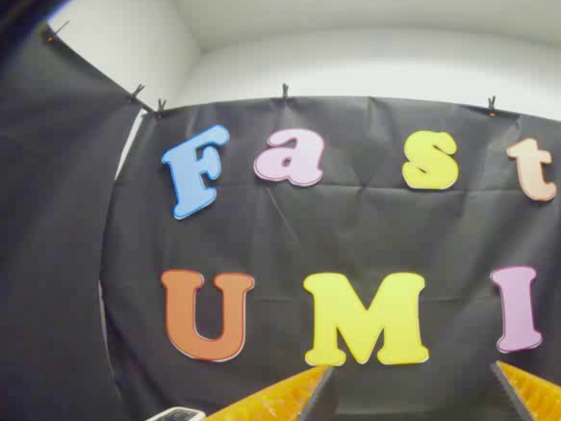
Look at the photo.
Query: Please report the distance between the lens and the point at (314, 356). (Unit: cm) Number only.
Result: 77.2
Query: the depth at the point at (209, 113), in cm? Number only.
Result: 120.7
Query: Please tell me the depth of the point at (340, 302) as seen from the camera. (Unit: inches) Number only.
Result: 32.3
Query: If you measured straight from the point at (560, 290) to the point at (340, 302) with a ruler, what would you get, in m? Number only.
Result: 0.700
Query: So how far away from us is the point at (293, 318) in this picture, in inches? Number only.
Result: 32.6
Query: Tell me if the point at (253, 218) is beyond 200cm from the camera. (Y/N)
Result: N
